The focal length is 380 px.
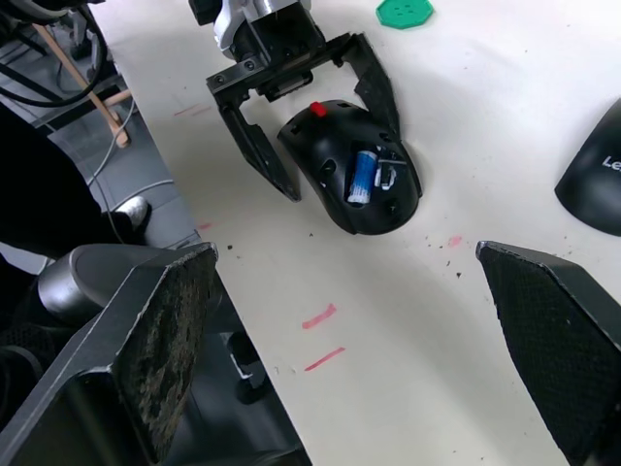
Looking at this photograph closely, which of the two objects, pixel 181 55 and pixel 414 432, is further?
pixel 181 55

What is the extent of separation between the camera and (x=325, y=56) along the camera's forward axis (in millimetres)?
246

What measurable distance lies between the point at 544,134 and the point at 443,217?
0.090 m

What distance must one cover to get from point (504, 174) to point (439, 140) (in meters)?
0.046

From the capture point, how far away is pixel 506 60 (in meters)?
0.276

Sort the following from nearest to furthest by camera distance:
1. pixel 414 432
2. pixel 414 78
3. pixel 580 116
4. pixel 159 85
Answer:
1. pixel 414 432
2. pixel 580 116
3. pixel 414 78
4. pixel 159 85

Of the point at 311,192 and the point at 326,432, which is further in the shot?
the point at 311,192

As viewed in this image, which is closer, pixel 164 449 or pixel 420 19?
pixel 164 449

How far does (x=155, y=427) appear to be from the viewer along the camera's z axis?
0.209 feet

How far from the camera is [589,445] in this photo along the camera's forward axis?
0.208 ft

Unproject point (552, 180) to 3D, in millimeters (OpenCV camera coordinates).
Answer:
(142, -28, 218)

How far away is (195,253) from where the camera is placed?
3.54 inches

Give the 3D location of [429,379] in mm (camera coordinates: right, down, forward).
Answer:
(55, 70, 174)

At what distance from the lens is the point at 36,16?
10.69 inches

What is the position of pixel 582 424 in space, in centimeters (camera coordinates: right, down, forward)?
(4.7, 3.4, 6.5)

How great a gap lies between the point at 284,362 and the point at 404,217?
4.05 inches

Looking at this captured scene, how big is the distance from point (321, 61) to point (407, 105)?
0.068m

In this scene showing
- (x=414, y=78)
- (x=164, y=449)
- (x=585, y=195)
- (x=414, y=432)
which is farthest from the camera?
(x=414, y=78)

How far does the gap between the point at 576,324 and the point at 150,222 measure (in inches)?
53.77

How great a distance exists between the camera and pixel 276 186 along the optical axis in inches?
9.32

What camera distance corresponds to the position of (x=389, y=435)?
0.541 feet

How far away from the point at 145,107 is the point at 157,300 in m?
0.296

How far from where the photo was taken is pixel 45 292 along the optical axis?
34.1cm
